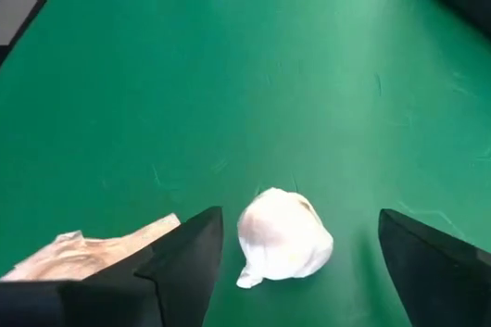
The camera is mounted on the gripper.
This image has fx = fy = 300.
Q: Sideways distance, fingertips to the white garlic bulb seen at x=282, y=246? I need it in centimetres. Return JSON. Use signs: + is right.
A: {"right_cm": -0.8}
